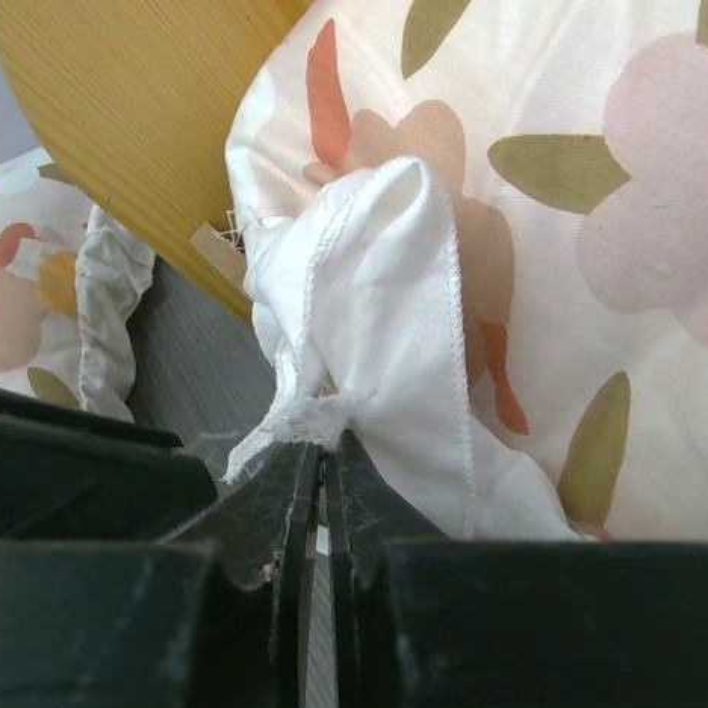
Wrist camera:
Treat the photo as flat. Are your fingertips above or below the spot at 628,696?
Above.
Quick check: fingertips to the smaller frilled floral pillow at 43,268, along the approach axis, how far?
0.177 m.
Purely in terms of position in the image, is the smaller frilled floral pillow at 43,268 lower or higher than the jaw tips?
Higher.
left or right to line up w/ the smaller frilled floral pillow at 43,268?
Left.
